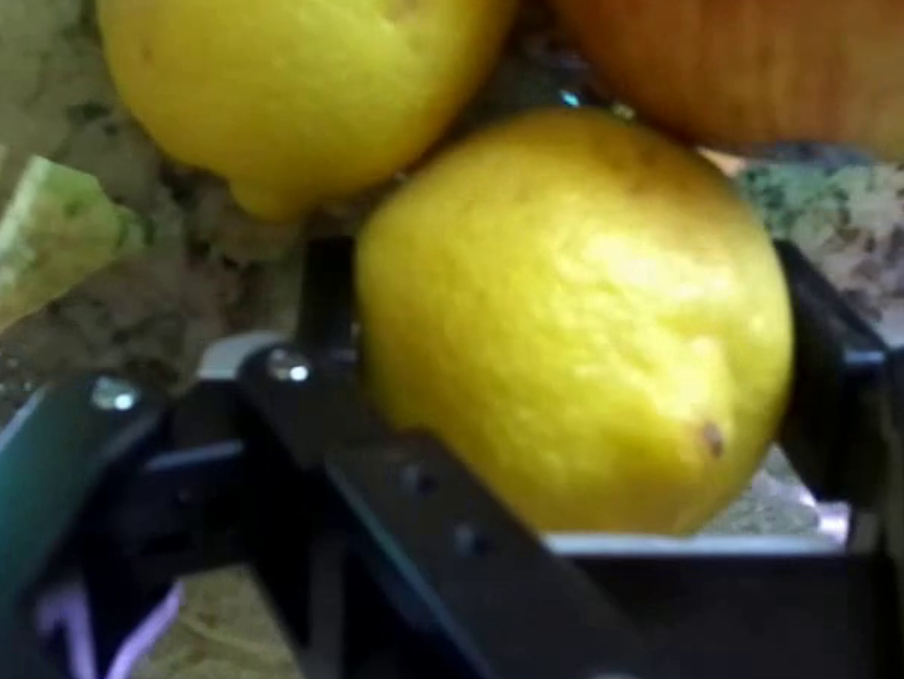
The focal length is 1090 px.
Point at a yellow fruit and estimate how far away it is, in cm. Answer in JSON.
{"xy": [575, 303], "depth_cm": 13.1}
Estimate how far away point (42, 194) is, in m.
0.19
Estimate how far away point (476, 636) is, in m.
0.07
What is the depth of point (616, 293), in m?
0.13
